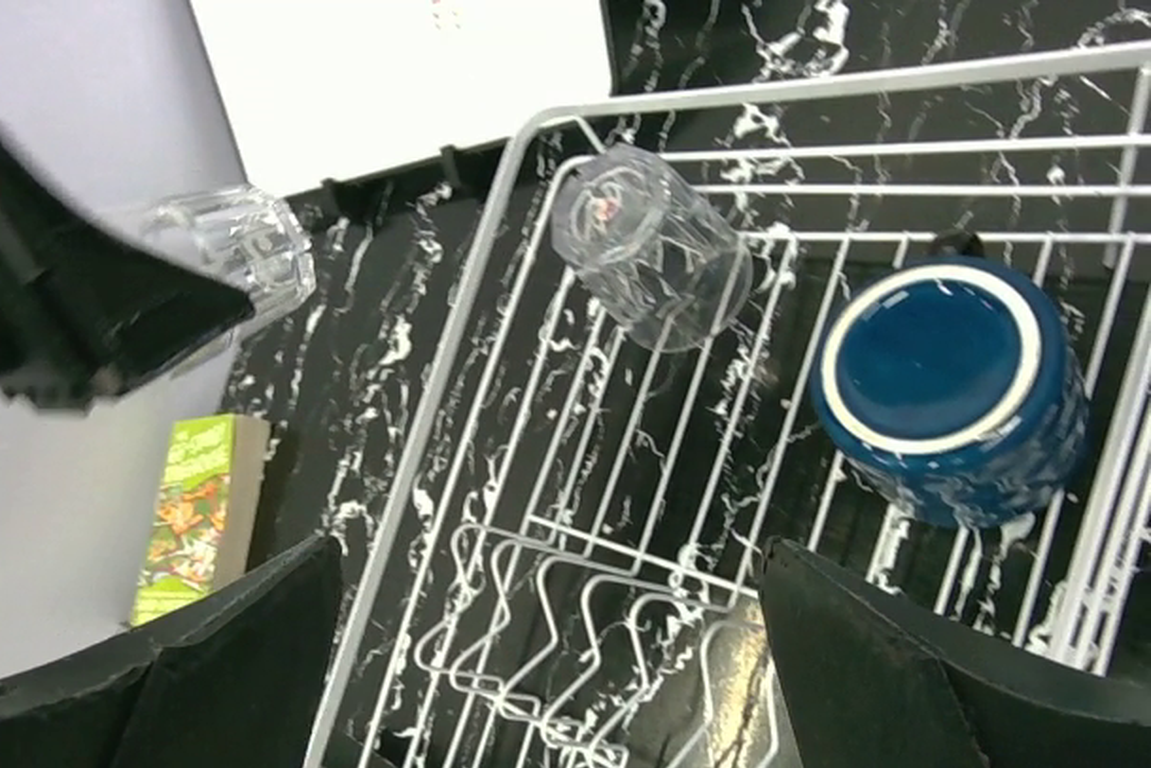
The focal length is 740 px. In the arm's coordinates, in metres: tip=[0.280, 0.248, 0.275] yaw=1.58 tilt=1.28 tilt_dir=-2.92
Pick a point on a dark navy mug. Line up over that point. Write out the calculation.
Dark navy mug: at (947, 383)
Going straight down, the gripper lands at: (868, 650)
Gap right in the picture: about 0.065 m
Gap up in the picture: about 0.077 m
Picture right, in the arm's axes = (cos(yaw), sin(yaw)) = (cos(1.58), sin(1.58)) = (-0.009, 1.000)
Picture up, in the arm's axes = (-sin(yaw), cos(yaw)) = (-1.000, -0.009)
Move = gap right * picture right + gap up * picture up = 0.065 * (-0.009, 1.000) + 0.077 * (-1.000, -0.009) = (-0.078, 0.064) m
Goal = tip + move = (0.280, 0.248) + (-0.078, 0.064) = (0.202, 0.312) m
Length of the move = sqrt((-0.078)^2 + 0.064^2) = 0.101 m
Already lined up (within 0.02 m)? 0.101 >= 0.02, so no
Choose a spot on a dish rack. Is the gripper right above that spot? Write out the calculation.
Dish rack: at (552, 670)
Going straight down, the gripper lands at: (868, 650)
Gap right in the picture: about -0.181 m
Gap up in the picture: about 0.000 m
Picture right, in the arm's axes = (cos(yaw), sin(yaw)) = (cos(1.58), sin(1.58)) = (-0.009, 1.000)
Picture up, in the arm's axes = (-sin(yaw), cos(yaw)) = (-1.000, -0.009)
Move = gap right * picture right + gap up * picture up = -0.181 * (-0.009, 1.000) + 0.000 * (-1.000, -0.009) = (0.002, -0.181) m
Goal = tip + move = (0.280, 0.248) + (0.002, -0.181) = (0.282, 0.067) m
Length of the move = sqrt(0.002^2 + (-0.181)^2) = 0.181 m
Lined up (within 0.02 m)? 0.181 >= 0.02, so no
